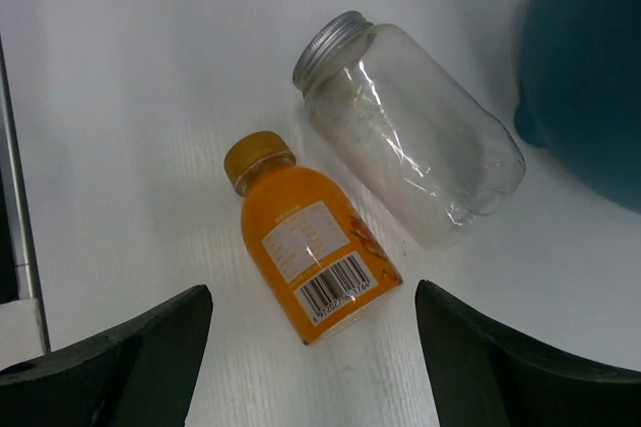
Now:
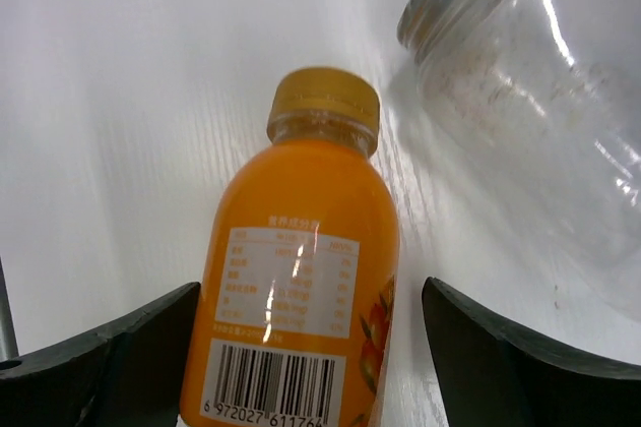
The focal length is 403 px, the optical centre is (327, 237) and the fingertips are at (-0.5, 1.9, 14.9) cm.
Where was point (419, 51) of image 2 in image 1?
[303, 92]
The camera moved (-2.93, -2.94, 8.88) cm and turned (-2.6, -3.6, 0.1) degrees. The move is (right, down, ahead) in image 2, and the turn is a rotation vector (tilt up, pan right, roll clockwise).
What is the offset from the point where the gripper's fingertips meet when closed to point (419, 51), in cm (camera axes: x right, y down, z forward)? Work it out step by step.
Same point in image 1: (303, 92)
Lens distortion: small
Corrected for the turn = (303, 92) rotated by (2.6, 3.6, -0.1) degrees = (328, 71)
Shift in x = 328 - 419 = -91 px
Pixels from centre = 328 - 327 = 1 px
Depth = (focal length * move right - pixels from centre * move ahead) / shift = (403 * (-2.93) - 1 * 8.88) / (-91) = (-1180.79 - 8.88) / (-91) = -1189.67 / (-91) = 13.1 cm
Right of the camera = (x - centre x) * depth / focal length = (419 - 327) * 13.1 / 403 = 3.0 cm
Down from the camera = (y - centre y) * depth / focal length = (51 - 237) * 13.1 / 403 = -6.0 cm
From the fingertips = (right, down, depth) - fingertips = (3.0, -6.0, 13.1) - (-0.5, 1.9, 14.9) = (3.5, -7.9, -1.8) cm
Is that point where the fingertips would close? no
